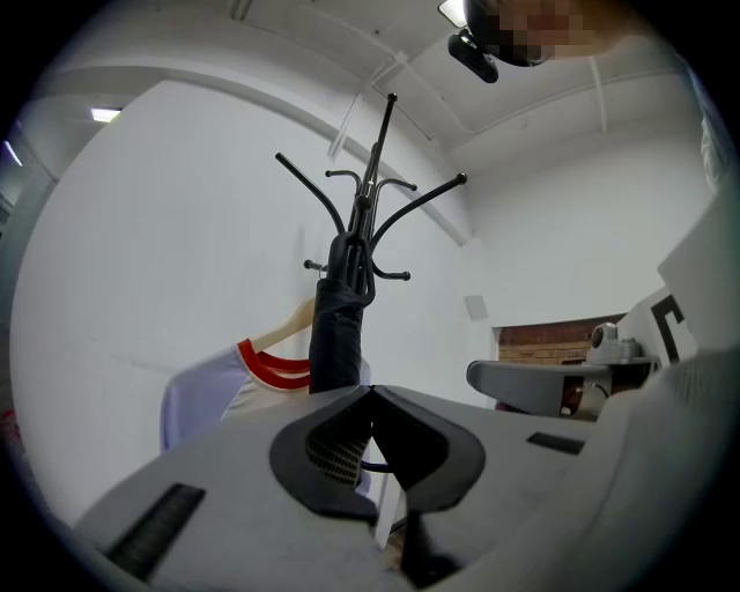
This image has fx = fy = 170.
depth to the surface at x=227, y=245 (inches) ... 16.9
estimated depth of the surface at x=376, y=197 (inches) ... 14.1
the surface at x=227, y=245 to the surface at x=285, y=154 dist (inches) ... 18.6
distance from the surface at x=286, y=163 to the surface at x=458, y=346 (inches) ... 52.4
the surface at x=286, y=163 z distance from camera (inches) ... 10.0
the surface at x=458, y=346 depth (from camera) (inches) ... 45.1
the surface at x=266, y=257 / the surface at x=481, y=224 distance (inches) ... 75.0
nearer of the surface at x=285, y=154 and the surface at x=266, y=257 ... surface at x=266, y=257
